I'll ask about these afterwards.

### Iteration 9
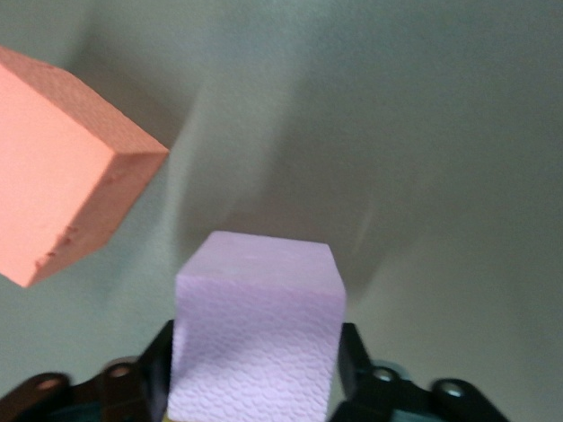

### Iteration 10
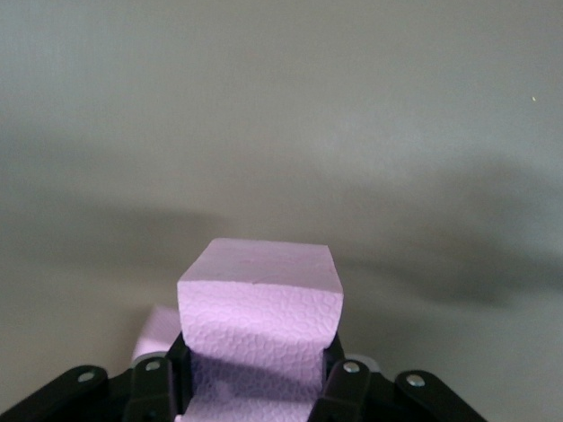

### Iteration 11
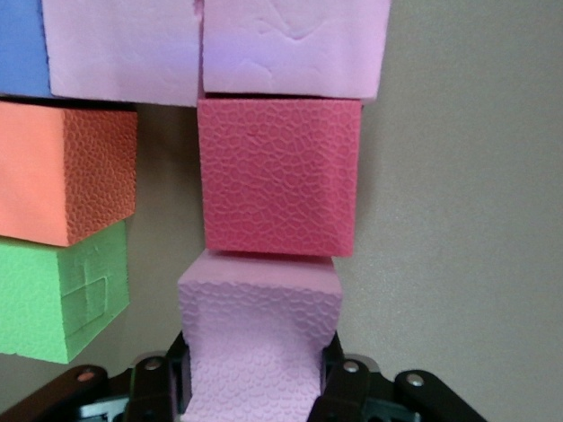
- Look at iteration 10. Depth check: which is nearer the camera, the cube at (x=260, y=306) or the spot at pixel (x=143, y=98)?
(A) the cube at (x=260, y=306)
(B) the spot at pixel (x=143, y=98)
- A
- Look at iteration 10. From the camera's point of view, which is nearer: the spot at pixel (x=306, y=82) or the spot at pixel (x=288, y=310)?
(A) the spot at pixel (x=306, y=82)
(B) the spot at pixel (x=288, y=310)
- B
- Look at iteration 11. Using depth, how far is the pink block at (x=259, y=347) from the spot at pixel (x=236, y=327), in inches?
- 0.5in
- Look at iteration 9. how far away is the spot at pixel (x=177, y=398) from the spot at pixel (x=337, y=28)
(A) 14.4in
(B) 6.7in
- B
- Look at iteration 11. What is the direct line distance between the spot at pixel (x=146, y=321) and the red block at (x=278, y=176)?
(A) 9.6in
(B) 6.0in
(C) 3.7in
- B
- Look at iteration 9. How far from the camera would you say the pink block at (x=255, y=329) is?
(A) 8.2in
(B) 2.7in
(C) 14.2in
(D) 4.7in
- D
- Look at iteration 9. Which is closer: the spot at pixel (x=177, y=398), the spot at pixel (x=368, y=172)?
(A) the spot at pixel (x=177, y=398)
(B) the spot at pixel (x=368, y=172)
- A
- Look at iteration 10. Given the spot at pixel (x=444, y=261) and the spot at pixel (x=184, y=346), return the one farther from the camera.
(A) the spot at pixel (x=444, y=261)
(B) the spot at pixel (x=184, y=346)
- A
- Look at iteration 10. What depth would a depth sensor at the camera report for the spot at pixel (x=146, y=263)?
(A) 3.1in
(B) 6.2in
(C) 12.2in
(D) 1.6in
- C
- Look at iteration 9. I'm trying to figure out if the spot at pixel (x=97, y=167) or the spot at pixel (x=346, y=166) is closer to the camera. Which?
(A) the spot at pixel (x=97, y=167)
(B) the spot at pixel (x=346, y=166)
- A
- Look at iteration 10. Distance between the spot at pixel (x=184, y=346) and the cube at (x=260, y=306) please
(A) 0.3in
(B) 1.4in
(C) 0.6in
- B
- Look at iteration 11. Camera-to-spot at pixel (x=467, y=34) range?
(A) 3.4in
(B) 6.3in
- B
